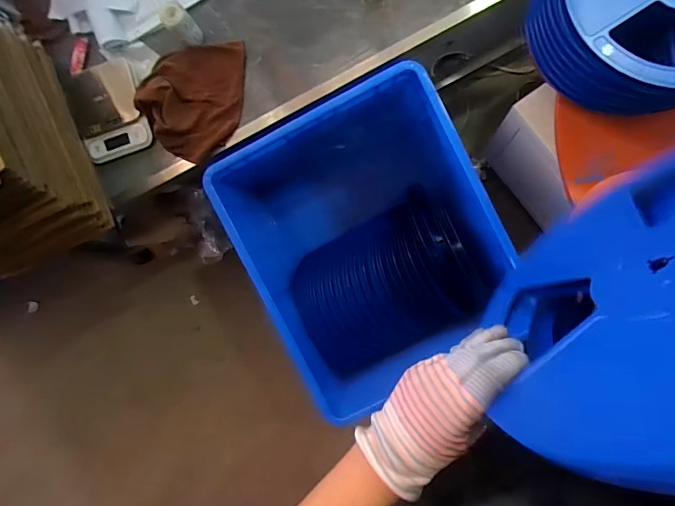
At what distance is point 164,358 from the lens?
4.542ft

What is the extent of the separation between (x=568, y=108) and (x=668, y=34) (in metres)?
0.15

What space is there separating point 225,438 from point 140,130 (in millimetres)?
1083

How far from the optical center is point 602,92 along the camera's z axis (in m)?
0.65

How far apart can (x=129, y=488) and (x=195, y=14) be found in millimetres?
1367

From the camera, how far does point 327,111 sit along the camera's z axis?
0.83 metres

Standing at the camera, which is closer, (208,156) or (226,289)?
(208,156)

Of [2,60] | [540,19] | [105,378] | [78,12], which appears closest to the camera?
[540,19]

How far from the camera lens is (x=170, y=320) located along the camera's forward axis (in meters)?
1.41

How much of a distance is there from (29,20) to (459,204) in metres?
1.03

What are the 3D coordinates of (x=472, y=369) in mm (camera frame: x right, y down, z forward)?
(105, 91, 321)

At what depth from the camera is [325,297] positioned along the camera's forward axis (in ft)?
3.20

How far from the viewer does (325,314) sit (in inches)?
38.33

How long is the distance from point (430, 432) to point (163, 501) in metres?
1.41

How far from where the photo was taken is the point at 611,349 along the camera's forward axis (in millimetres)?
277

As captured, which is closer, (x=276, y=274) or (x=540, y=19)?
(x=540, y=19)

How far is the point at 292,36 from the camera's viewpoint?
2.787ft

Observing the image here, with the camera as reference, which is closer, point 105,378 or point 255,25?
point 255,25

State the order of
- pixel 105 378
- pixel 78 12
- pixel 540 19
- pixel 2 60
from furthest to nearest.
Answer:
pixel 105 378
pixel 78 12
pixel 2 60
pixel 540 19

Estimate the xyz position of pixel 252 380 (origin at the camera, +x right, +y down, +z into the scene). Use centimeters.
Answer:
(-30.2, 45.5, 149.1)

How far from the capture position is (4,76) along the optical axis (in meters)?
0.74

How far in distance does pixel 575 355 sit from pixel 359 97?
26.05 inches

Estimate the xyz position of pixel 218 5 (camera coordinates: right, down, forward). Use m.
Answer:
(-0.247, -0.515, 0.867)
